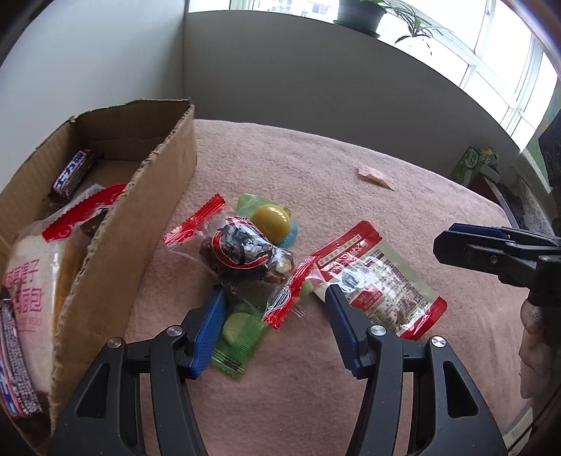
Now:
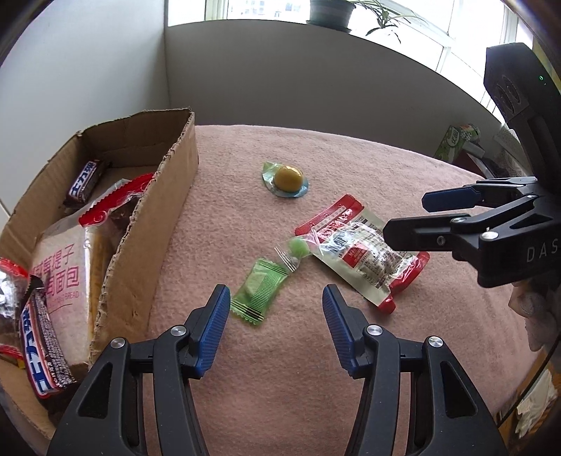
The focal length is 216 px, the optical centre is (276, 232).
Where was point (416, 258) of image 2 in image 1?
[431, 306]
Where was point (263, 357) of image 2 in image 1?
[243, 410]
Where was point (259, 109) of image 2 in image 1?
[275, 107]
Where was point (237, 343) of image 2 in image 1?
[216, 392]
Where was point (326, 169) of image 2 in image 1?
[343, 186]
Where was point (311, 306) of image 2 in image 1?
[306, 358]
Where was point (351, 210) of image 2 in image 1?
[366, 241]
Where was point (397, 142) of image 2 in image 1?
[414, 157]
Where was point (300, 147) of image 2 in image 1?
[316, 156]
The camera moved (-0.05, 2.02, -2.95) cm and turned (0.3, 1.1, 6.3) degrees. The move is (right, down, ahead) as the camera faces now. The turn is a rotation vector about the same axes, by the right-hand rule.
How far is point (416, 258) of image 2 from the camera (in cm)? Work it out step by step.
In image 1: (431, 306)
Lens distortion: too large to triangulate
Estimated depth ≈ 15.2 cm
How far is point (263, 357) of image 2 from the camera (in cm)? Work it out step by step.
In image 1: (243, 410)
Lens distortion: too large to triangulate
Estimated depth ≈ 11.1 cm
